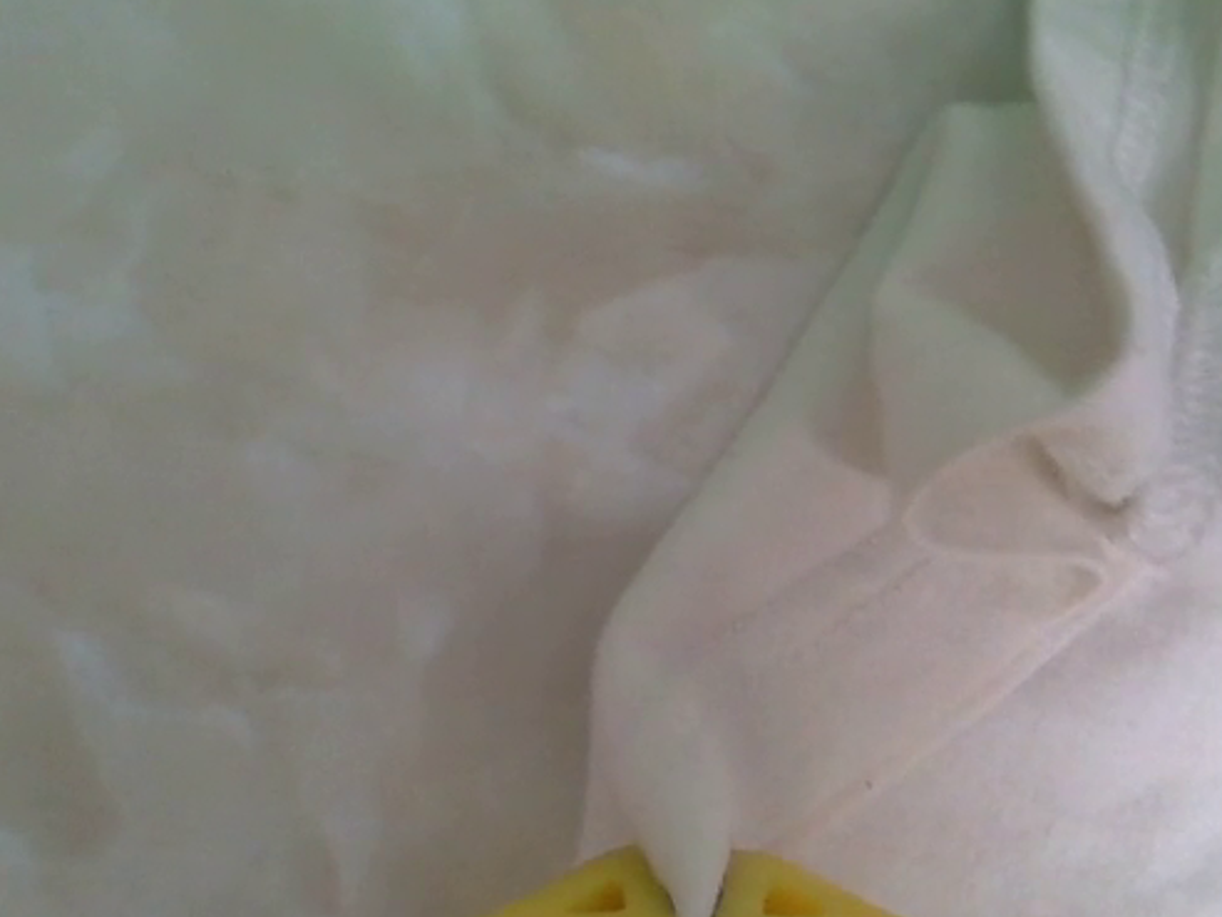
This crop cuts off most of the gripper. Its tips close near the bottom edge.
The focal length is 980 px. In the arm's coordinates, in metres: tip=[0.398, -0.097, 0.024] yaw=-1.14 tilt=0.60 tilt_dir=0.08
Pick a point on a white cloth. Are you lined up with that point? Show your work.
White cloth: pixel (728, 692)
Going straight down, the gripper lands at: (671, 881)
Error right in the picture ~ 0.005 m
Error up in the picture ~ 0.021 m
Picture right, in the arm's axes = (cos(yaw), sin(yaw)) = (cos(-1.14), sin(-1.14)) = (0.418, -0.909)
Picture up, in the arm's axes = (-sin(yaw), cos(yaw)) = (0.909, 0.418)
Move = error right * picture right + error up * picture up = 0.005 * (0.418, -0.909) + 0.021 * (0.909, 0.418) = (0.021, 0.004) m
Goal = tip + move = (0.398, -0.097) + (0.021, 0.004) = (0.419, -0.093) m
Length of the move = sqrt(0.021**2 + 0.004**2) = 0.021 m
Lined up (within 0.02 m)? 0.021 >= 0.02, so no
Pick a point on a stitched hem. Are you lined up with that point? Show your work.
Stitched hem: pixel (1210, 388)
Going straight down, the gripper lands at: (671, 881)
Error right in the picture ~ 0.062 m
Error up in the picture ~ 0.055 m
Picture right, in the arm's axes = (cos(yaw), sin(yaw)) = (cos(-1.14), sin(-1.14)) = (0.418, -0.909)
Picture up, in the arm's axes = (-sin(yaw), cos(yaw)) = (0.909, 0.418)
Move = error right * picture right + error up * picture up = 0.062 * (0.418, -0.909) + 0.055 * (0.909, 0.418) = (0.076, -0.033) m
Goal = tip + move = (0.398, -0.097) + (0.076, -0.033) = (0.474, -0.130) m
Length of the move = sqrt(0.076**2 + (-0.033)**2) = 0.083 m
Lined up (within 0.02 m)? 0.083 >= 0.02, so no
